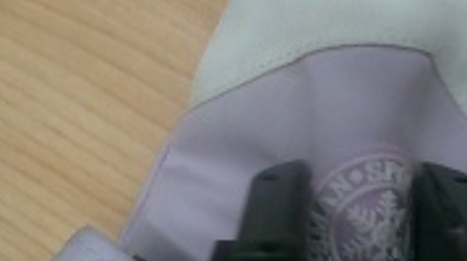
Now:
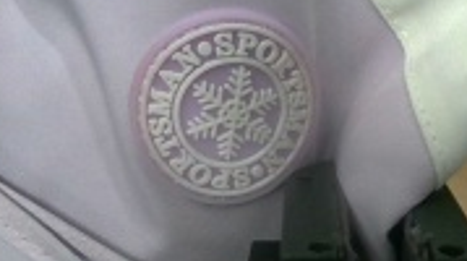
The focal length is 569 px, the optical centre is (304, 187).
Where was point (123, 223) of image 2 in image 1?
out of view
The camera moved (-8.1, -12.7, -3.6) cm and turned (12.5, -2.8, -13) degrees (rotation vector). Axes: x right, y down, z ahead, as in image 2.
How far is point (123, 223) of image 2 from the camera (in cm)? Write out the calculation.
Same point in image 1: out of view, so can't triangulate
Estimated depth ≈ 10.0 cm
